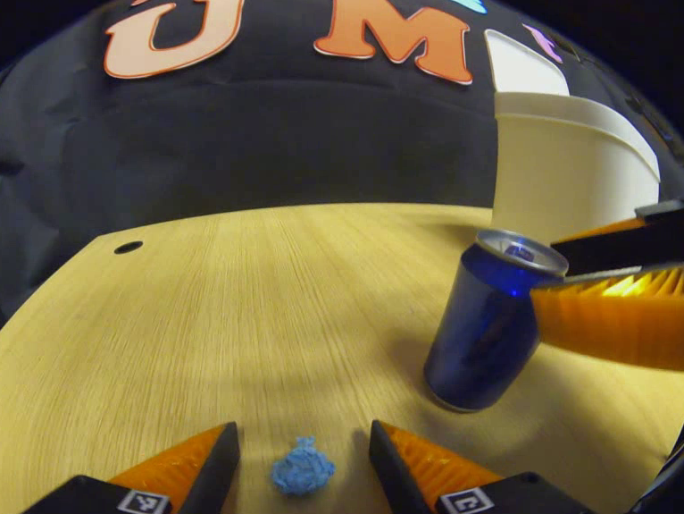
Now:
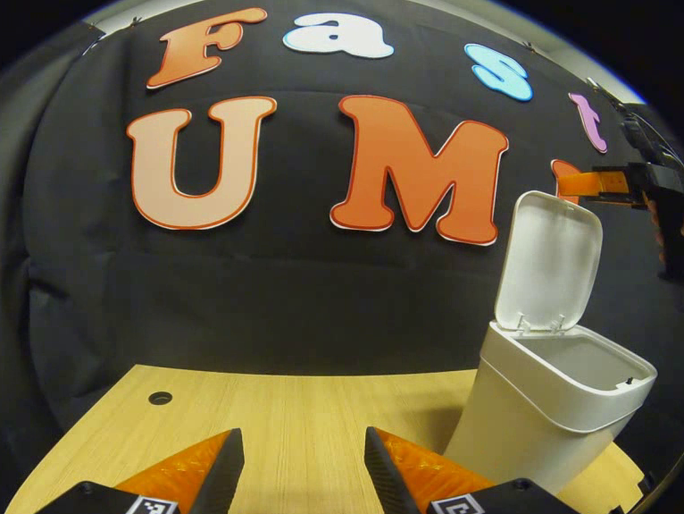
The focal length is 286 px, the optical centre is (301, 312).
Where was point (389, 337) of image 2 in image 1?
[382, 158]
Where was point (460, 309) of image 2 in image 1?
[446, 139]
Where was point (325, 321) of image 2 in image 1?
[315, 137]
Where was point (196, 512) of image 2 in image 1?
on the gripper
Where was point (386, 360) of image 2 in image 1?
[381, 186]
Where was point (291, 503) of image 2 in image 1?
[334, 300]
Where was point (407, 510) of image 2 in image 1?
on the gripper
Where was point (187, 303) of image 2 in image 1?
[163, 133]
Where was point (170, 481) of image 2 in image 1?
on the gripper
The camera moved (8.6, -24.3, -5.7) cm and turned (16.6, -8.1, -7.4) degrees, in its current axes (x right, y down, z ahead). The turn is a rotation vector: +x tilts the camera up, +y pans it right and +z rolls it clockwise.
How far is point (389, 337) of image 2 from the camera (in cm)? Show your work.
Same point in image 1: (382, 158)
Lens distortion: too large to triangulate
Depth by eye ≈ 60.6 cm
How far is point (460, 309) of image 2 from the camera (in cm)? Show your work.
Same point in image 1: (446, 139)
Lens distortion: too large to triangulate
Depth by eye ≈ 58.0 cm
